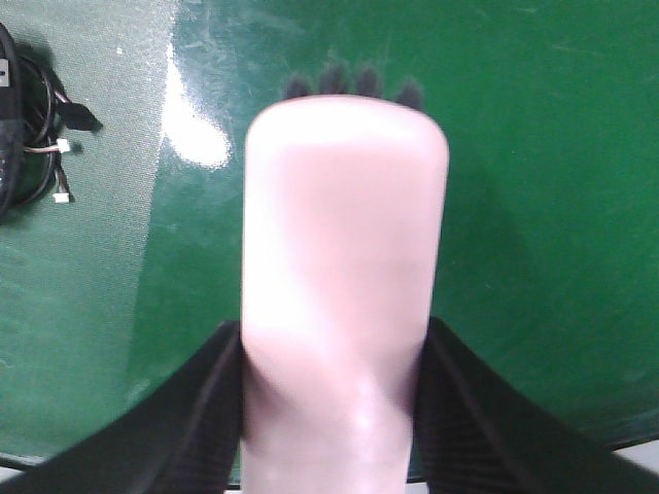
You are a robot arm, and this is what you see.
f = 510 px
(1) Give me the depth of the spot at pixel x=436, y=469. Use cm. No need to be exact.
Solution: That's 10 cm.
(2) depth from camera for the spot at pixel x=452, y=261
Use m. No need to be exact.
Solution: I'd estimate 0.27 m.
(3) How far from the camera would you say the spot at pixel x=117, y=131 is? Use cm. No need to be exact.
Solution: Roughly 26 cm from the viewpoint.
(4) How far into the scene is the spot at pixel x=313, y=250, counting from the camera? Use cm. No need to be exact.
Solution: Depth: 11 cm.
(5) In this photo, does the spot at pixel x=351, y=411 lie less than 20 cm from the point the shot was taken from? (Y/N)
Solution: Y
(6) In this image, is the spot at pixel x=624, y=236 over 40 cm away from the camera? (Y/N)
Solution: N
